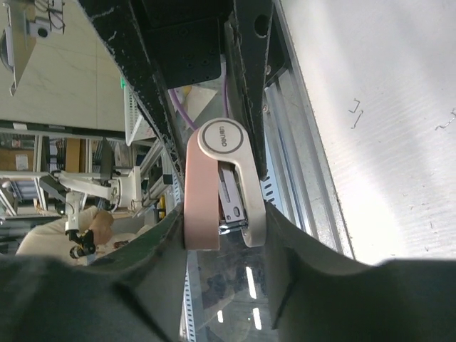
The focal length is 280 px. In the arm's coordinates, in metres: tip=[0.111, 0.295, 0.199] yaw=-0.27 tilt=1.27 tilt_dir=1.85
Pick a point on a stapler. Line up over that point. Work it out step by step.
Stapler: at (224, 203)
Spot straight below the gripper: (405, 201)
Gap right in the image ≈ 0.017 m (measured parallel to the ground, though from here the point appears left of the landing spot)
Gap up in the image ≈ 0.002 m
Image right, in the arm's axes = (cos(yaw), sin(yaw)) = (cos(-0.27), sin(-0.27)) = (0.964, -0.267)
Image up, in the arm's axes = (-sin(yaw), cos(yaw)) = (0.267, 0.964)
Move = gap right × image right + gap up × image up = 0.017 × (0.964, -0.267) + 0.002 × (0.267, 0.964) = (0.017, -0.003) m
New position = tip + move = (0.111, 0.295) + (0.017, -0.003) = (0.128, 0.292) m
Distance to move = √(0.017² + (-0.003)²) = 0.017 m
Lined up before the move (within 0.02 m)? 0.017 < 0.02, so yes
